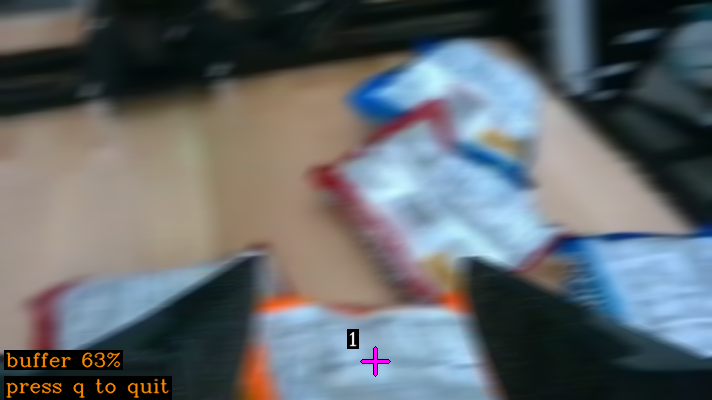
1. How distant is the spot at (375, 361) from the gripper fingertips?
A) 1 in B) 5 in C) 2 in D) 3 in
D)
